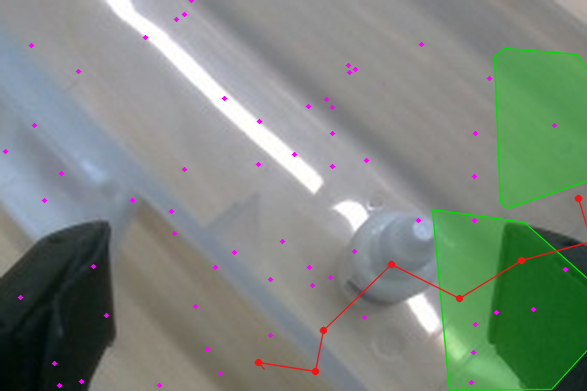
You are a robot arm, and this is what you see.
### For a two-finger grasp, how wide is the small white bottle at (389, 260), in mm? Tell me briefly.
31 millimetres wide.

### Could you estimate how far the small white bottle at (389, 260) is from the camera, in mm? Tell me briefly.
Its depth is about 176 millimetres.

